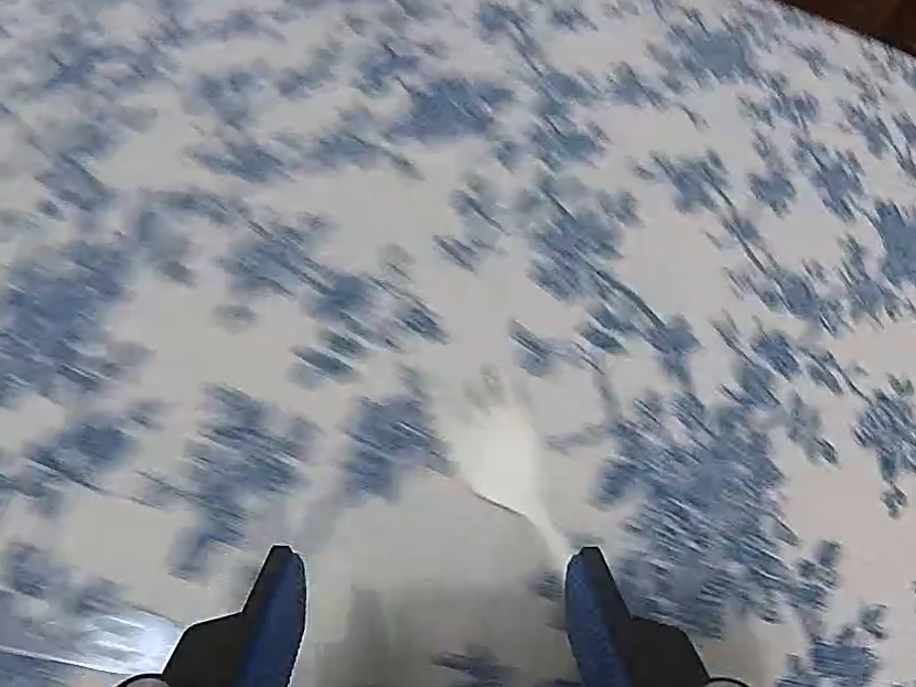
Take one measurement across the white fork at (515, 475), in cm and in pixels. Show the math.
Actual size ≈ 2.1 cm
Edges: (473, 492), (542, 465)
Apparent size = √((542 − 473)² + (492 − 465)²) = 74 px
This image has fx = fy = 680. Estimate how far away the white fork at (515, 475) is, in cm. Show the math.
Depth = focal length × actual size ÷ apparent size = 680 × 2.1 ÷ 74 = 19.3 cm
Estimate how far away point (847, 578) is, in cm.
17.2
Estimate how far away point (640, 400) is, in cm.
20.6
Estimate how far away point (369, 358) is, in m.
0.21
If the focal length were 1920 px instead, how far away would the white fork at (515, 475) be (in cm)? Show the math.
Depth = focal length × actual size ÷ apparent size = 1920 × 2.1 ÷ 74 = 54.5 cm
